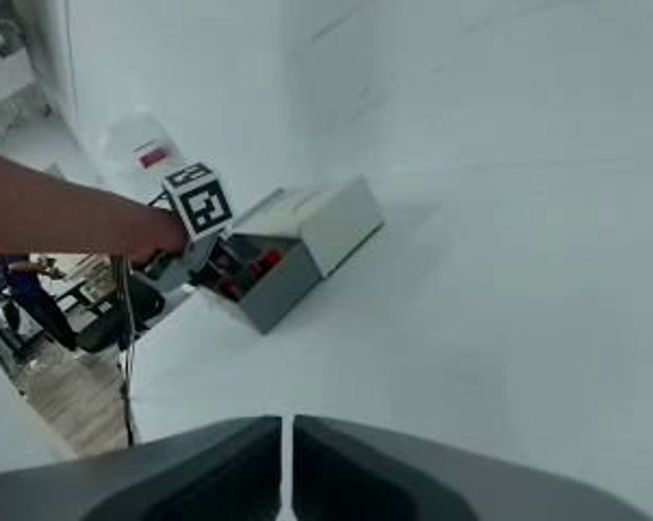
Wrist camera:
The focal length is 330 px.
Estimate how far from the lens the box at (298, 248) is. Answer in a sentence.

From the viewpoint of this photo, the box at (298, 248) is 37 cm away.

